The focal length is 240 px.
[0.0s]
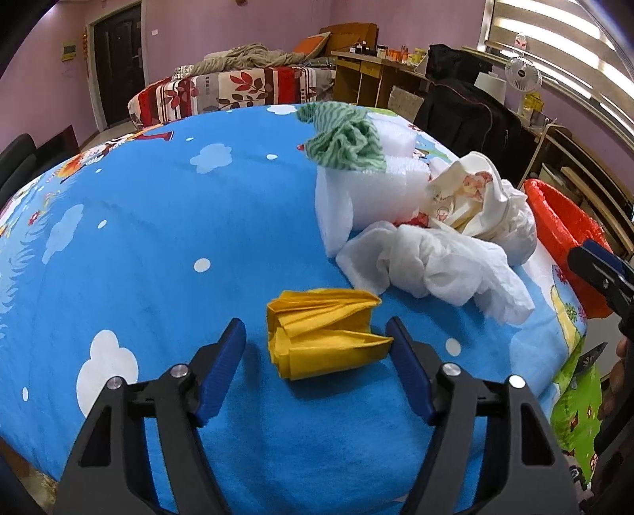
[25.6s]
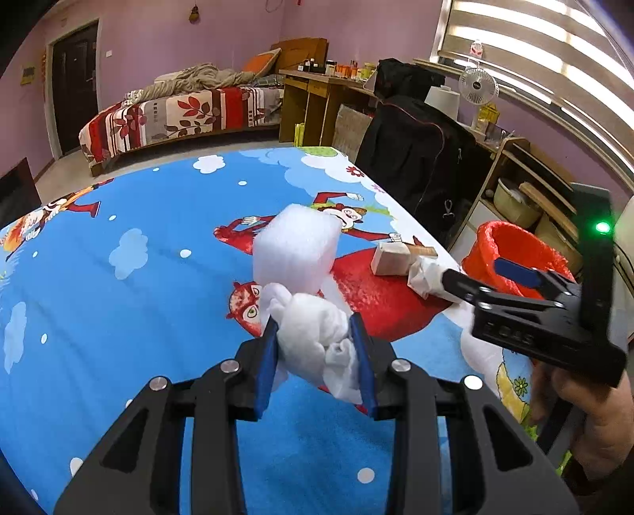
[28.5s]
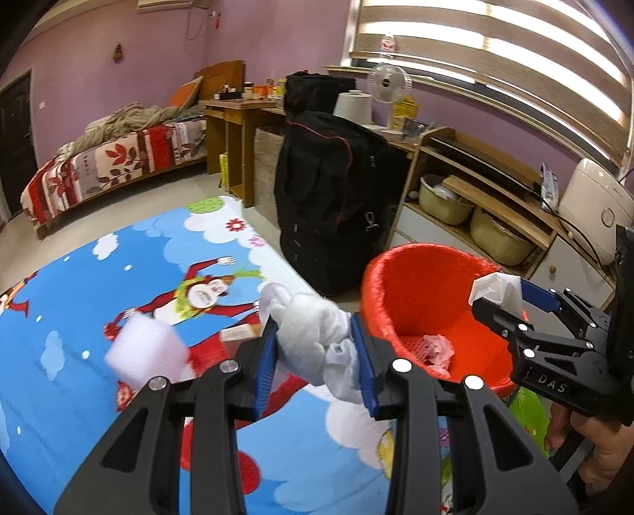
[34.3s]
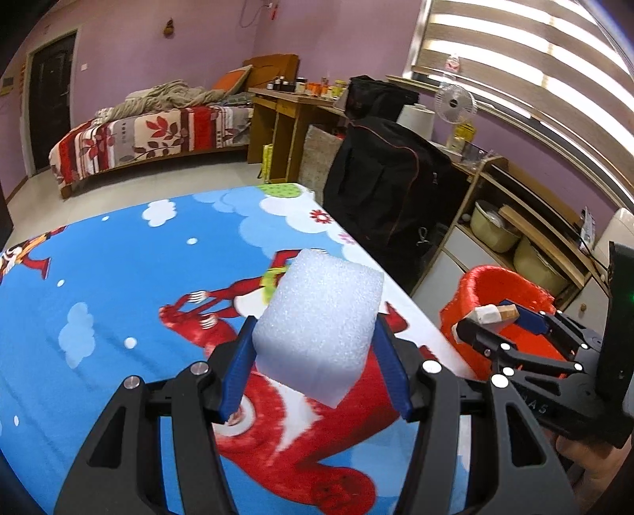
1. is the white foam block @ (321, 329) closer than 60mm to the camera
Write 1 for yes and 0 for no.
0
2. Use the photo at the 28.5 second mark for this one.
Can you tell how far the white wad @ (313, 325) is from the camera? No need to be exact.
Approximately 100mm
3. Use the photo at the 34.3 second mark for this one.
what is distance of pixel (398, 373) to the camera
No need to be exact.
Approximately 74mm
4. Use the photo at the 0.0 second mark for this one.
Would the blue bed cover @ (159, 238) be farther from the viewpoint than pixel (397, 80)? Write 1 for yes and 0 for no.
0
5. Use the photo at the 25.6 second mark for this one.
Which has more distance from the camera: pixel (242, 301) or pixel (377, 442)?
Pixel (242, 301)
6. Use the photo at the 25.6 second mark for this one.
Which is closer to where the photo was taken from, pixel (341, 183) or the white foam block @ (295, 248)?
The white foam block @ (295, 248)
